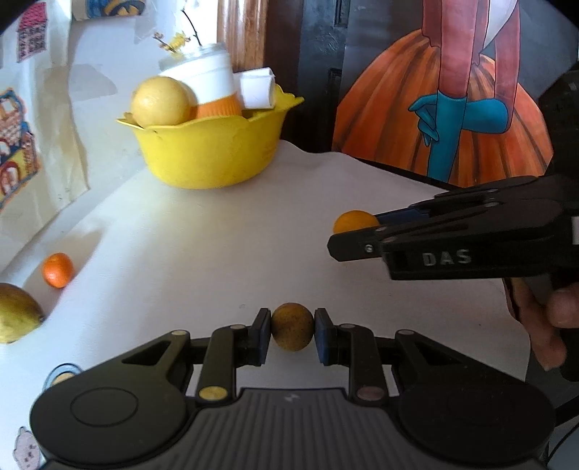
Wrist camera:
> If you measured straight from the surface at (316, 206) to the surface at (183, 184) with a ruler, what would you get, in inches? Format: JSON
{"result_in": 5.8}
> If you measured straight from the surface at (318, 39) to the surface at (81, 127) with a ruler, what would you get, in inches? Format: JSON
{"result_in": 18.7}
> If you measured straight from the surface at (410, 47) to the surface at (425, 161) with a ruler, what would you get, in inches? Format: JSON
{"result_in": 10.7}
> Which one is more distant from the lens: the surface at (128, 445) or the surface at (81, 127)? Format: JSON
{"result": "surface at (81, 127)"}
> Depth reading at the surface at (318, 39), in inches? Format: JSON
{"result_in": 17.0}
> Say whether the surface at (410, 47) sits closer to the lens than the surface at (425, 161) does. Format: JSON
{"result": true}
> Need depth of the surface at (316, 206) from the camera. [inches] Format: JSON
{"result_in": 11.2}
